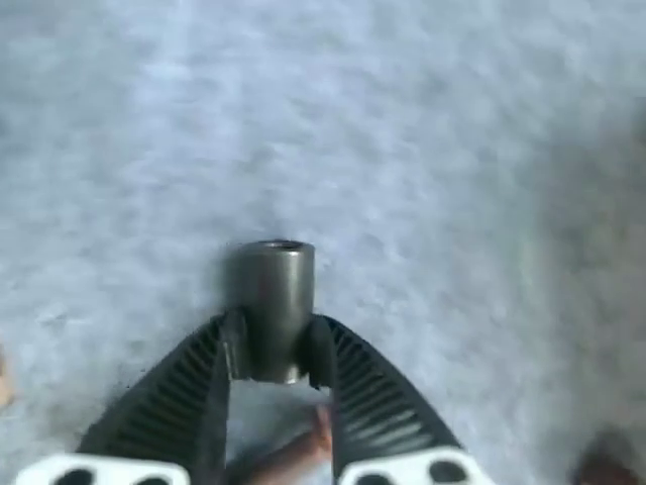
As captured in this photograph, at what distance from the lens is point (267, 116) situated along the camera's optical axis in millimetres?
115

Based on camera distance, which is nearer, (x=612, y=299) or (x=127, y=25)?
(x=127, y=25)

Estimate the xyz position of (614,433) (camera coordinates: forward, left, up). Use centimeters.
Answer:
(14.1, -9.2, -6.1)

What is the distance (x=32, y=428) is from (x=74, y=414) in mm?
11

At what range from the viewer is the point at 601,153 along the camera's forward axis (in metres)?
0.13

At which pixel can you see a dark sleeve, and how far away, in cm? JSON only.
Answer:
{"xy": [274, 303], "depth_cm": 10.8}

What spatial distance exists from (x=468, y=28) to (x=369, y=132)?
3.6cm

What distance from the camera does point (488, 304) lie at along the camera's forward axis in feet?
0.43

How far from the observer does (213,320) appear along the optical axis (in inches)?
4.57

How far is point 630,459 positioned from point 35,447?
0.17m

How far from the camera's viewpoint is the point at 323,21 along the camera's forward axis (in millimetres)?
113

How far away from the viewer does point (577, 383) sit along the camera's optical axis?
0.14 metres

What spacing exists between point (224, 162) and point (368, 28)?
0.160 feet

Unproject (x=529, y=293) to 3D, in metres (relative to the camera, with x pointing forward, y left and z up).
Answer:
(0.131, -0.060, -0.016)

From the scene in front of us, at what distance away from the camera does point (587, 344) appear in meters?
0.14

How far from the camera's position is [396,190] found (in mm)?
122

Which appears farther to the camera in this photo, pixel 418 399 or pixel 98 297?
pixel 98 297
